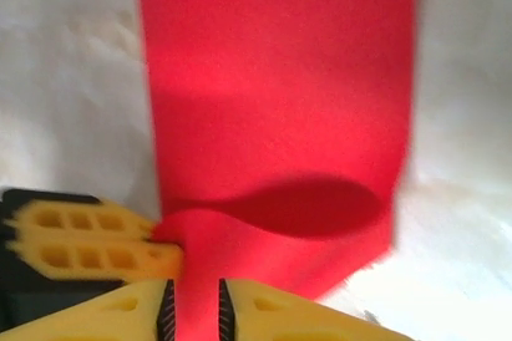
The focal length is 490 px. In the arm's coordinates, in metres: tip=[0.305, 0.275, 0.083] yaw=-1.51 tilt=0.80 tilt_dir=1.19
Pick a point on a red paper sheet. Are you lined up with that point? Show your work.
Red paper sheet: at (278, 24)
Going straight down, the gripper lands at: (354, 215)
Gap right in the picture ≈ -0.029 m
Gap up in the picture ≈ 0.056 m
Picture right, in the arm's axes = (cos(yaw), sin(yaw)) = (cos(-1.51), sin(-1.51)) = (0.061, -0.998)
Picture up, in the arm's axes = (-sin(yaw), cos(yaw)) = (0.998, 0.061)
Move = gap right × picture right + gap up × picture up = -0.029 × (0.061, -0.998) + 0.056 × (0.998, 0.061) = (0.054, 0.032) m
New position = tip + move = (0.305, 0.275) + (0.054, 0.032) = (0.359, 0.307) m
Distance to move = √(0.054² + 0.032²) = 0.063 m
Lined up (within 0.02 m)? 0.063 ≥ 0.02, so no
